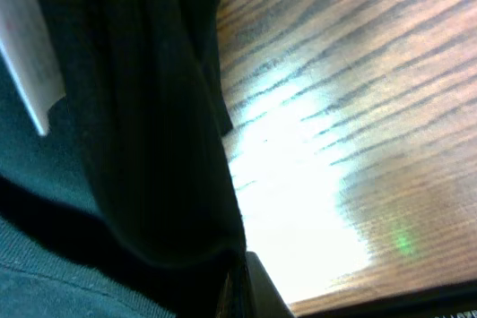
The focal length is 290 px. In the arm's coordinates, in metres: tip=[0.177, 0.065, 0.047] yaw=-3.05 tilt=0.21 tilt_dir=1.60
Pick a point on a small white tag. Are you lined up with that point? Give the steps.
Small white tag: at (14, 21)
Spot straight below the gripper: (237, 161)
Error right in the picture ~ -0.082 m
Error up in the picture ~ 0.063 m
Picture right, in the arm's axes = (cos(yaw), sin(yaw)) = (cos(-3.05), sin(-3.05)) = (-0.996, -0.091)
Picture up, in the arm's axes = (-sin(yaw), cos(yaw)) = (0.091, -0.996)
Move = error right * picture right + error up * picture up = -0.082 * (-0.996, -0.091) + 0.063 * (0.091, -0.996) = (0.087, -0.055) m
Goal = tip + move = (0.177, 0.065) + (0.087, -0.055) = (0.264, 0.010) m
Length of the move = sqrt(0.087**2 + (-0.055)**2) = 0.103 m
Lined up (within 0.02 m)? 0.103 >= 0.02, so no
